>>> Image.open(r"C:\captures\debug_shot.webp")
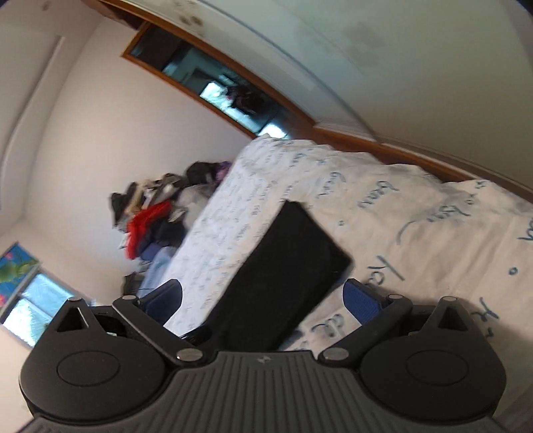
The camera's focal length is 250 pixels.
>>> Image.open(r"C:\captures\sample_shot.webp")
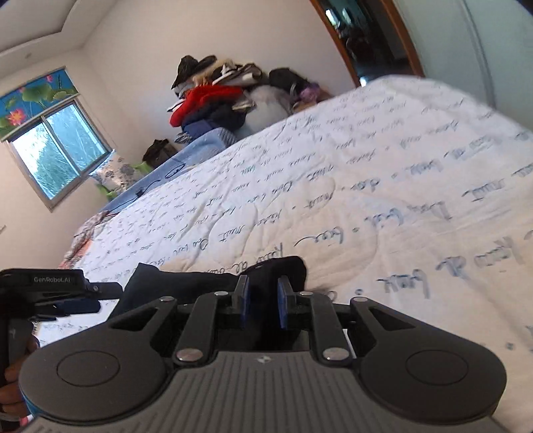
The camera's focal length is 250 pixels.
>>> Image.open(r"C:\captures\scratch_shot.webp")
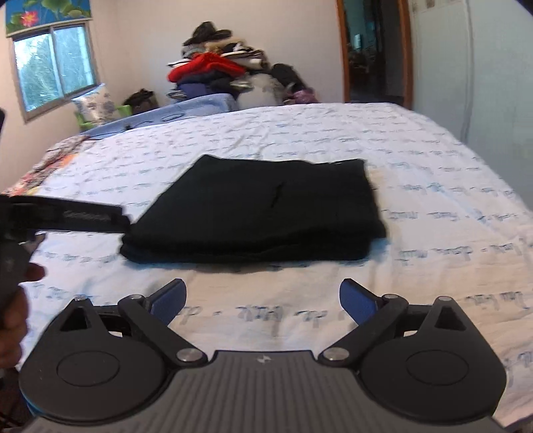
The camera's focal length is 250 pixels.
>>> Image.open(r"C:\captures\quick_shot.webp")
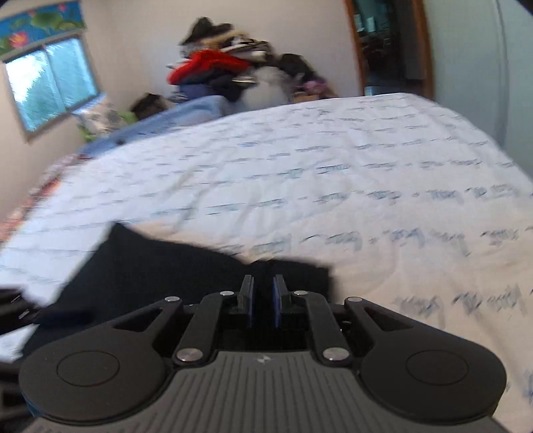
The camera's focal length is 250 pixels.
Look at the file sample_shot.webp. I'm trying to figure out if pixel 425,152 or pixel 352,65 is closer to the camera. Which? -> pixel 425,152
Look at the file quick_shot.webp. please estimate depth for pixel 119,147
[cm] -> approximately 87.9 cm
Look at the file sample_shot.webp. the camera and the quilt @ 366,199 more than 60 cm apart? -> no
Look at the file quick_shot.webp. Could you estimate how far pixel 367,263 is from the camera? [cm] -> approximately 18.2 cm
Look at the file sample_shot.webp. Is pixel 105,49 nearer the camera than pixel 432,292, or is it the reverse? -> pixel 432,292
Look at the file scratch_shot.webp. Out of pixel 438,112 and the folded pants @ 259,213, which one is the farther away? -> pixel 438,112
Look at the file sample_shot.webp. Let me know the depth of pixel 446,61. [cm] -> approximately 66.9 cm
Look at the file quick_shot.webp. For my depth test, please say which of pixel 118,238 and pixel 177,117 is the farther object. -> pixel 177,117
